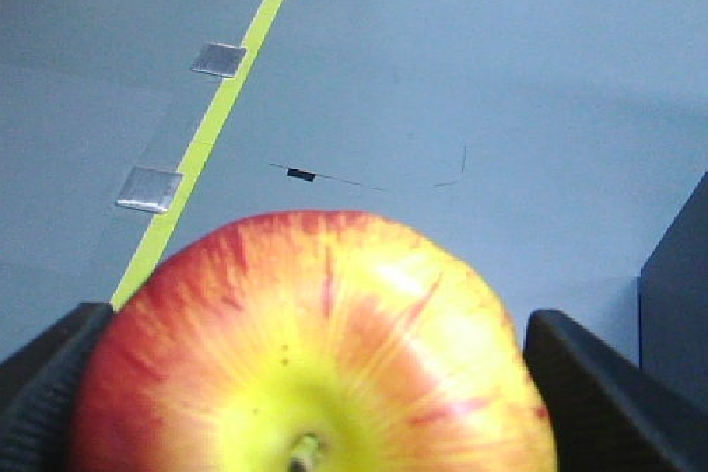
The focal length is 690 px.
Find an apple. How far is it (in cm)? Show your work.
Position in the image: (312, 380)
Endpoints: (84, 376), (529, 376)
Apparent span = 529 - 84 = 445 px
Real span ≈ 6.7 cm
Depth = focal length * real span / apparent span = 690 * 6.7 / 445 = 10.4 cm
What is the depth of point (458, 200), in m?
1.511
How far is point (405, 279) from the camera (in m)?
0.105
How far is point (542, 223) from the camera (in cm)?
146.9
